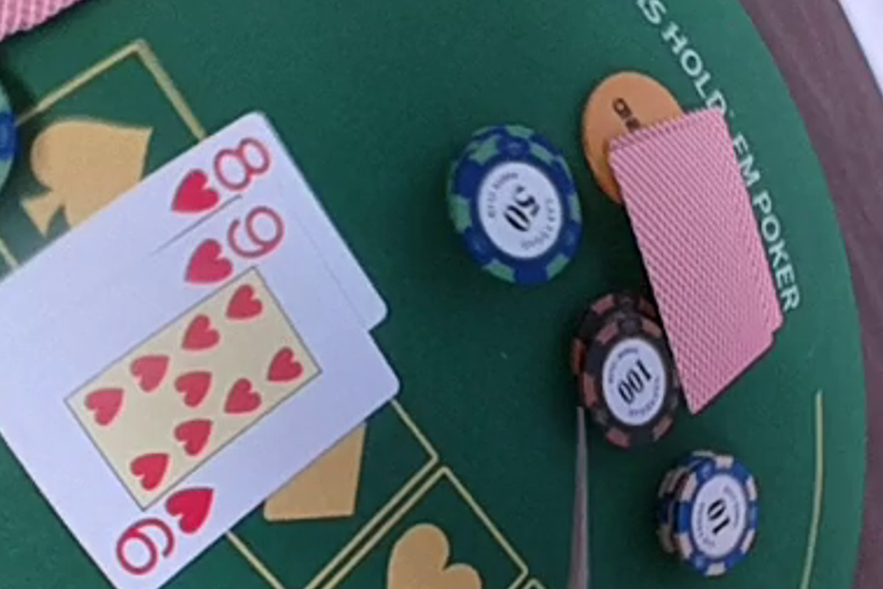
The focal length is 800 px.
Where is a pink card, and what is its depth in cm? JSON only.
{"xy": [678, 176], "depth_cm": 25.6}
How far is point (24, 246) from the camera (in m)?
0.146
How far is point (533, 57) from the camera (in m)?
0.230
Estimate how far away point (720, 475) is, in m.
0.259
